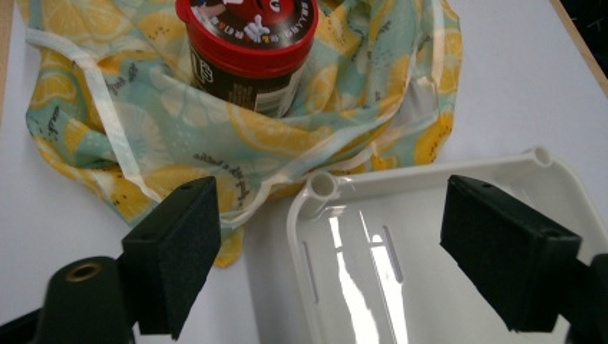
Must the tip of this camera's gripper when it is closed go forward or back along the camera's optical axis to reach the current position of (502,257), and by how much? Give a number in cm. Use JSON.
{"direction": "back", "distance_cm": 4.0}

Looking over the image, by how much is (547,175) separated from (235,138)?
0.219 metres

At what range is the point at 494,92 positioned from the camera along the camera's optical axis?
27.7 cm

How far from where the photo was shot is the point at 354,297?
0.593 feet

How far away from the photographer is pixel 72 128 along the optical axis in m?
0.141

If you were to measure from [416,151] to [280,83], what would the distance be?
3.93 inches

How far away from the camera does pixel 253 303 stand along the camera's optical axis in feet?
0.549

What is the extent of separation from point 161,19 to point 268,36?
10.1 centimetres

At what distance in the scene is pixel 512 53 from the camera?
305 millimetres

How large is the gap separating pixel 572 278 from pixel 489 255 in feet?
0.052

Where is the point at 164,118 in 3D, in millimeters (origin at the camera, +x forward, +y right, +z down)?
(137, -61, -24)

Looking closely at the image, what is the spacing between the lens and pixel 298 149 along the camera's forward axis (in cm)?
13.9

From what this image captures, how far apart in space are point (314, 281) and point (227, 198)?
0.227ft

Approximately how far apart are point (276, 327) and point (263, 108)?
120 millimetres

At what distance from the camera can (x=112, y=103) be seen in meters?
0.140

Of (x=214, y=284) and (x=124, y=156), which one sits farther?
(x=214, y=284)

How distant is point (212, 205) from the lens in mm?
90

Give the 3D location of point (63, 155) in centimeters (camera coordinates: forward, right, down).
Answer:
(14.8, -11.5, -0.8)

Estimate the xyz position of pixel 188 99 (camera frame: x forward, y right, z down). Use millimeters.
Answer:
(130, -48, -30)

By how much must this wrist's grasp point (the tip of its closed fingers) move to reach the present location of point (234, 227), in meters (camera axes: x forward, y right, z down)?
(0.034, -0.041, 0.020)

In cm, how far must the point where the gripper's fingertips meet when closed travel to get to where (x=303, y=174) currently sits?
4.8

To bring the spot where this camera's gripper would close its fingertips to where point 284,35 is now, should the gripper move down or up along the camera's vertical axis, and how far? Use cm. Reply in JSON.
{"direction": "up", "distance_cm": 6.9}

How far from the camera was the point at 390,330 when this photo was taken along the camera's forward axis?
7.05 inches

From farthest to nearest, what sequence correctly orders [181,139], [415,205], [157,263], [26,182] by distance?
[415,205]
[26,182]
[181,139]
[157,263]

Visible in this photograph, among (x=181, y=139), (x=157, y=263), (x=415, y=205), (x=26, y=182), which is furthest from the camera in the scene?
(x=415, y=205)

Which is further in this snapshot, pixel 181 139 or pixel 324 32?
pixel 324 32
